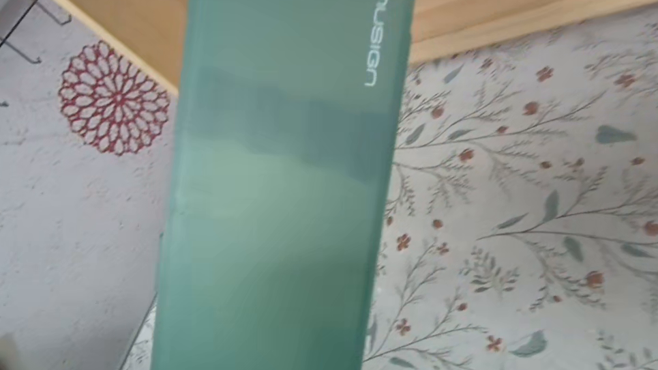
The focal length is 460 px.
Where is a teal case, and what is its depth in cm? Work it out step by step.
Pixel: (301, 20)
Edge pixels: (161, 249), (373, 276)
Size in pixels = √((373 − 161)² + (276 − 249)²) = 214 px
Physical size ≈ 7.3 cm
Distance from the camera = focal length × physical size / size in pixels = 460 × 7.3 / 214 = 15.7 cm
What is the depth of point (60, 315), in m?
0.671
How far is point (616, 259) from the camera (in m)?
0.339
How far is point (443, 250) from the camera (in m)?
0.431
